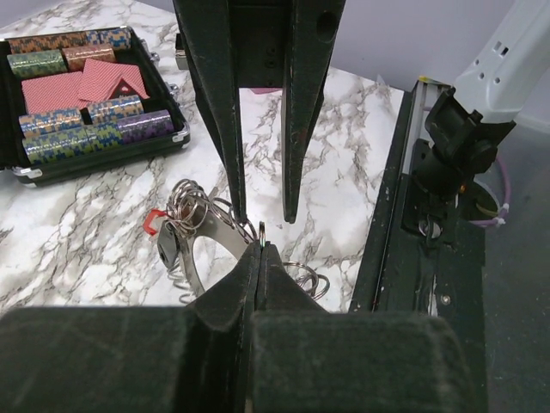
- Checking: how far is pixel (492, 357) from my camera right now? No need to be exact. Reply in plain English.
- Roughly 0.36 metres.
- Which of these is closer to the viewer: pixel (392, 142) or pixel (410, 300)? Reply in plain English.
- That's pixel (410, 300).
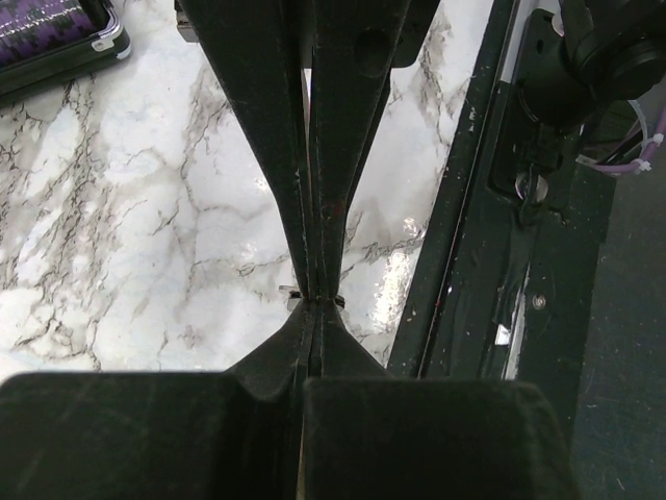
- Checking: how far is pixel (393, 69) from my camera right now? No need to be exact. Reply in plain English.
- Roughly 0.36 metres.
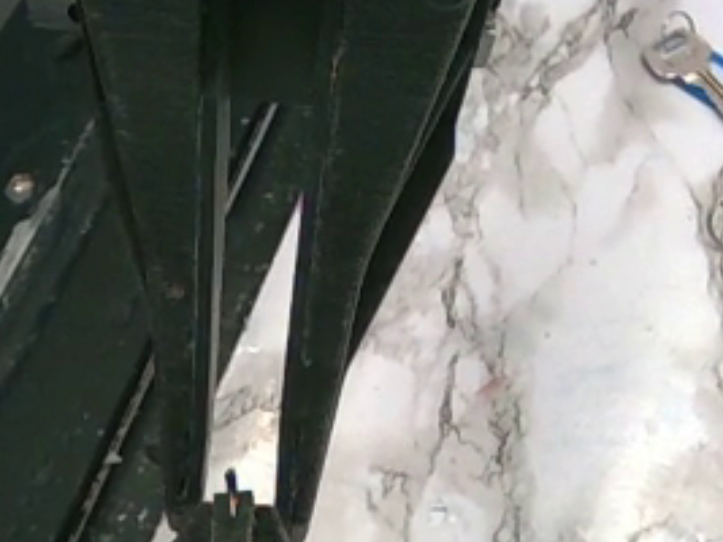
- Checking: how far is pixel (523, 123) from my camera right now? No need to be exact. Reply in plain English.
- Roughly 0.44 metres.
